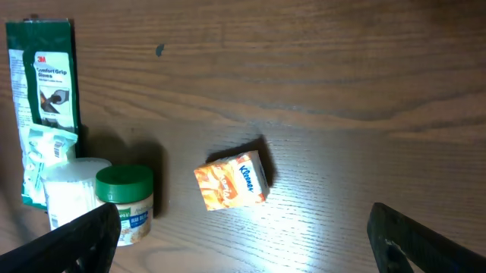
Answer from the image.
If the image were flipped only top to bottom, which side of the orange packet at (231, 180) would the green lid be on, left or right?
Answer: left
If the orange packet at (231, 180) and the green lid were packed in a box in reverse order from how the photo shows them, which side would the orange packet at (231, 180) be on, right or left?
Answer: left
